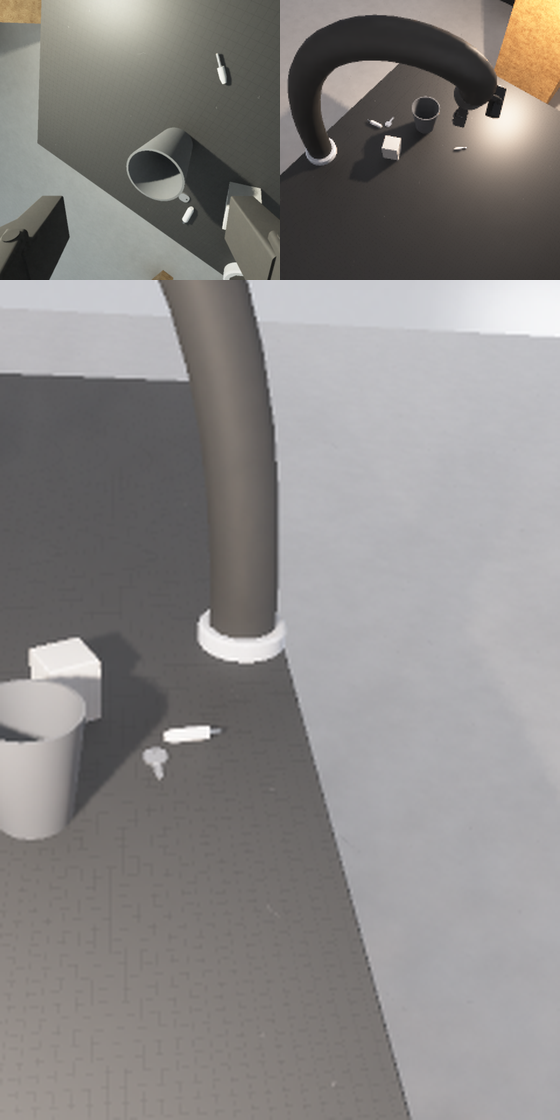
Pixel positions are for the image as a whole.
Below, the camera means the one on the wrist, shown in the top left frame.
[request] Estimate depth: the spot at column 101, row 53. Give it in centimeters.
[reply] Roughly 32.9 centimeters from the viewpoint.
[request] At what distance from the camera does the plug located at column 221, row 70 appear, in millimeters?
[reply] It's 254 millimeters away.
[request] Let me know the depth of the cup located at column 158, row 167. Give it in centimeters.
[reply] 32.8 centimeters, roughly.
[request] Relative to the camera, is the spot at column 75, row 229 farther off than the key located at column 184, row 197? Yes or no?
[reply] yes
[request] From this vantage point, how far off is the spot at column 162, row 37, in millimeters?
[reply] Looks like 276 millimeters.
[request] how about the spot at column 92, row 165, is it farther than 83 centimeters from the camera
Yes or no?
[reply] no
